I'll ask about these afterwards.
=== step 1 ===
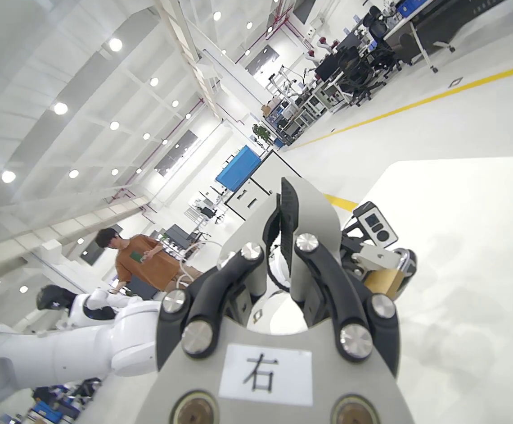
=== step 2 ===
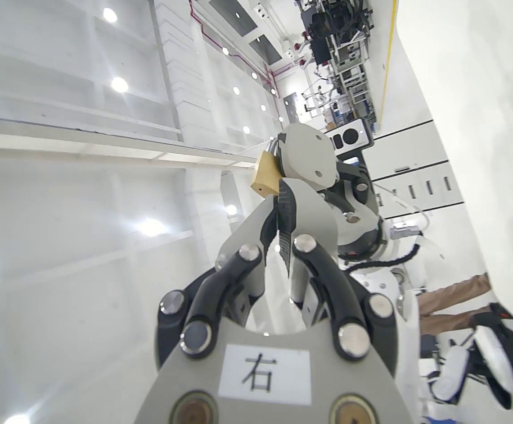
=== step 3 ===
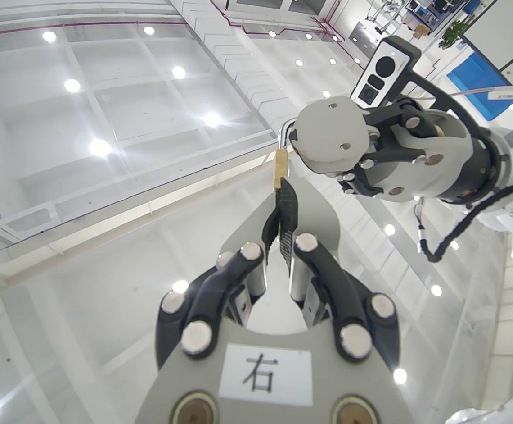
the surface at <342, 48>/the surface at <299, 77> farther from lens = the surface at <342, 48>
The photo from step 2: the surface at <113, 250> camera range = 3.1 meters
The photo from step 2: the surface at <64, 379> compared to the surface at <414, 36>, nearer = the surface at <414, 36>
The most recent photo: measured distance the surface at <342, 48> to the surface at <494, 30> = 6.1 meters
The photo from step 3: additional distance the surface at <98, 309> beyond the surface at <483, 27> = 1.1 meters
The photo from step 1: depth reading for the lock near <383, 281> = 0.2 meters
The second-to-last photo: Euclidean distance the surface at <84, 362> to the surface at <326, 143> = 3.7 meters
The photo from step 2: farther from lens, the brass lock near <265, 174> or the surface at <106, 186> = the surface at <106, 186>
